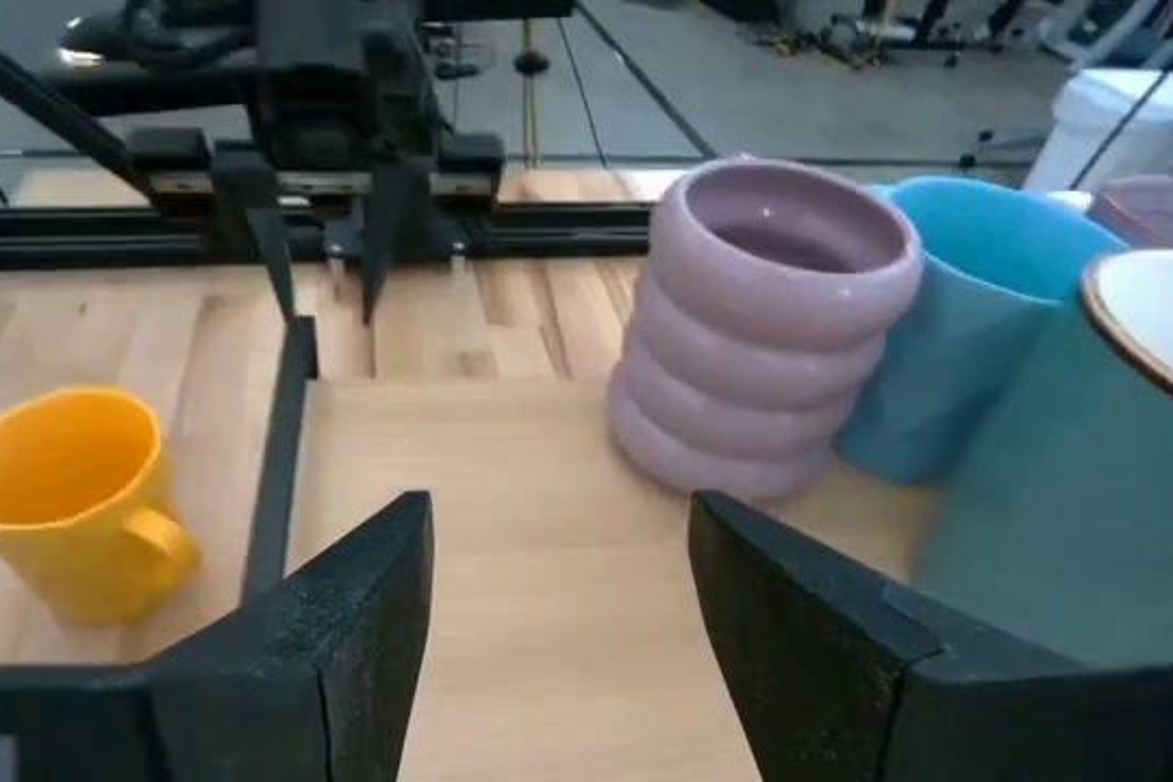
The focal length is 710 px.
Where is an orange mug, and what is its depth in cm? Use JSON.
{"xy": [61, 474], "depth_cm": 35.7}
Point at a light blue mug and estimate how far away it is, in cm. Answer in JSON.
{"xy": [1013, 248], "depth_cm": 27.2}
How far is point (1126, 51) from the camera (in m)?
2.447
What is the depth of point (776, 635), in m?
0.080
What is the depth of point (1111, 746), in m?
0.041
